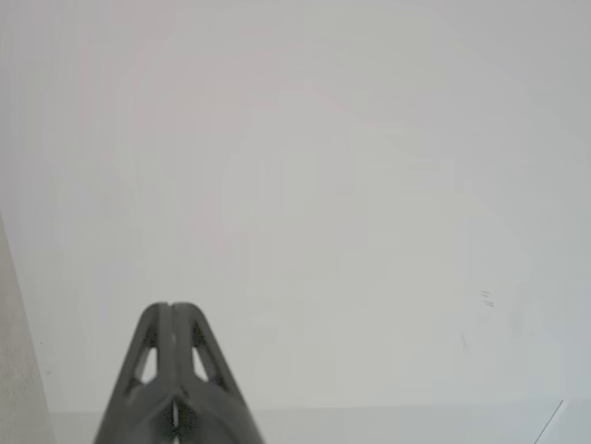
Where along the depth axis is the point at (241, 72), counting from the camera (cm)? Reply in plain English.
In camera coordinates, the point at (241, 72) has a depth of 49.9 centimetres.

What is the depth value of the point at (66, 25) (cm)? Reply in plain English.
The point at (66, 25) has a depth from the camera of 44.9 centimetres.

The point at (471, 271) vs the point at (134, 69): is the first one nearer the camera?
No

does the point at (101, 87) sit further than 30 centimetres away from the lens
Yes

